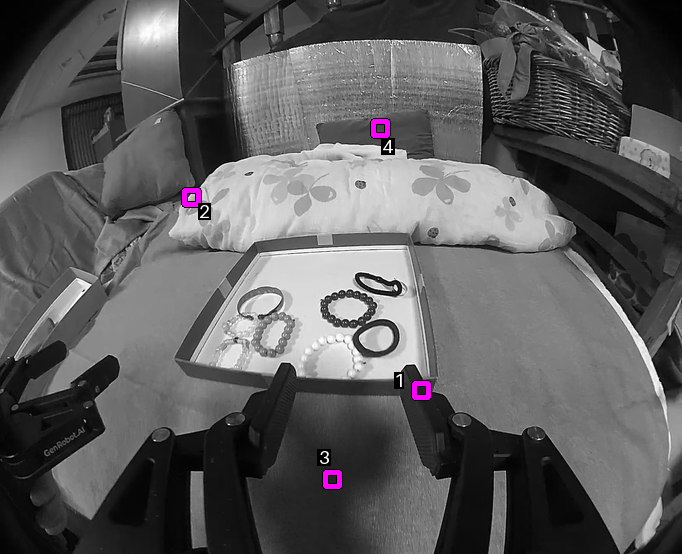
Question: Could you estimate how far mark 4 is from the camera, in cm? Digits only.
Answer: 77.1

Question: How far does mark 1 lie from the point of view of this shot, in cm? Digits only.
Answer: 9.6

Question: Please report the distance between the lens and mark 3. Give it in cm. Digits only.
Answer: 16.9

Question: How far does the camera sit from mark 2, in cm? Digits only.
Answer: 48.5

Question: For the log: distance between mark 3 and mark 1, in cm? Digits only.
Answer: 13.2

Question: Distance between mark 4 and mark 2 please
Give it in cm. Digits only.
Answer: 66.1

